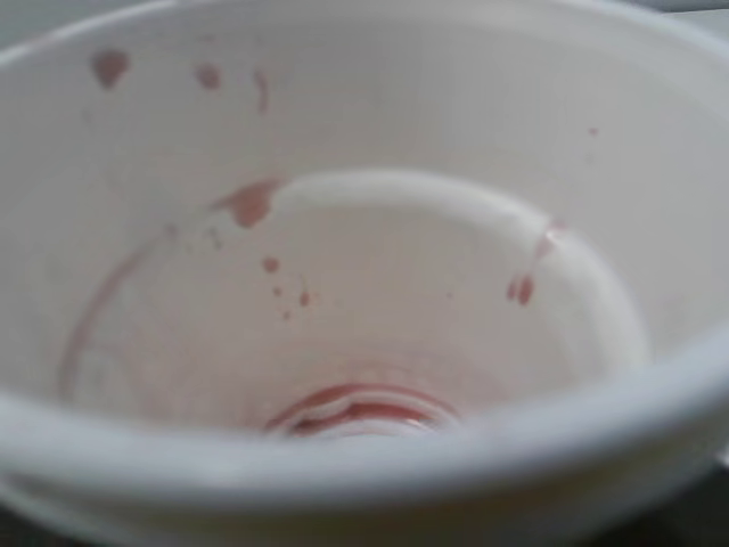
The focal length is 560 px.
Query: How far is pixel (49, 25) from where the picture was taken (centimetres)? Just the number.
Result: 28.9
